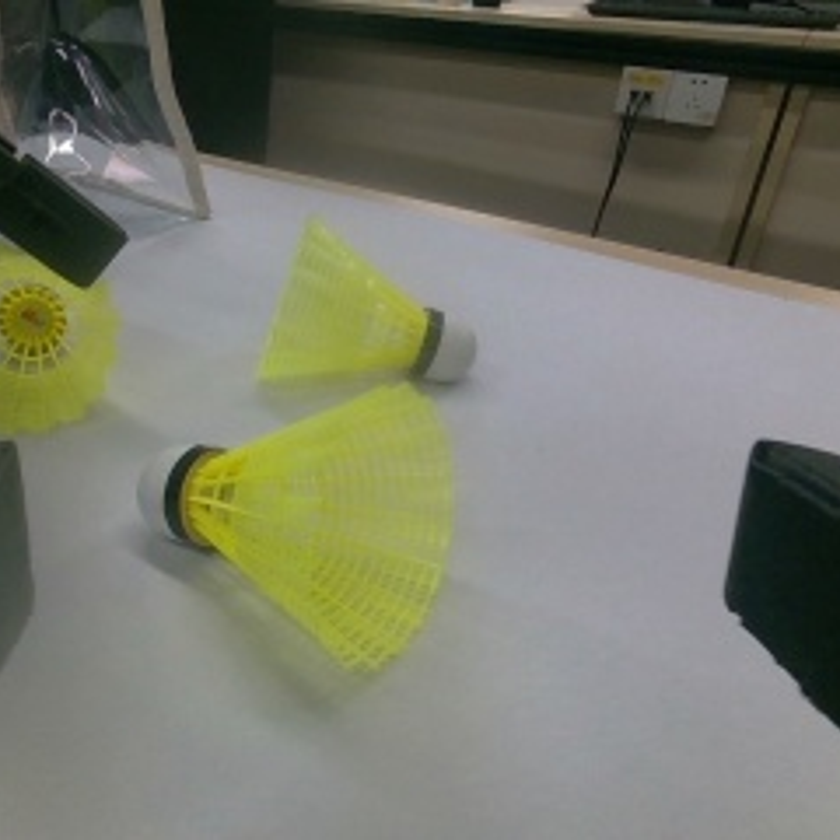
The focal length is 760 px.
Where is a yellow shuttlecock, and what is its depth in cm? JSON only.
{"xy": [341, 568], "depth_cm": 19.7}
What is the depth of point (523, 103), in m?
1.48
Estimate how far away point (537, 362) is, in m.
0.32
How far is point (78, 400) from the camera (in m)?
0.27
